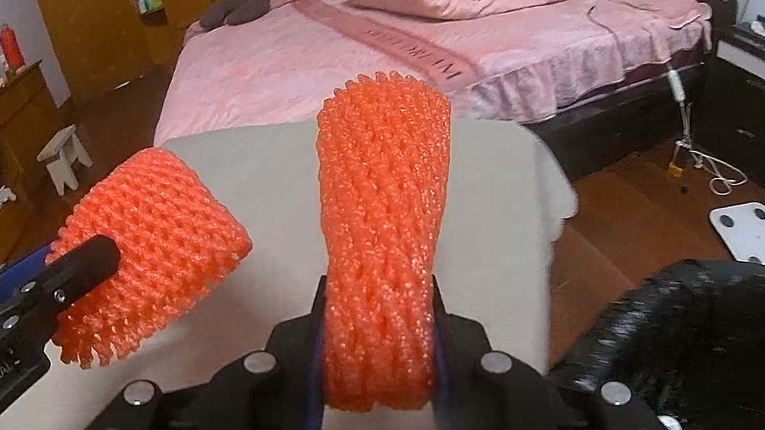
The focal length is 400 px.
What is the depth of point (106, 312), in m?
0.128
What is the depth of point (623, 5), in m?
1.113
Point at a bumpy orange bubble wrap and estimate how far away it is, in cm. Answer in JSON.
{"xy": [384, 130], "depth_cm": 13.0}
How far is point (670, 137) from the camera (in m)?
1.175
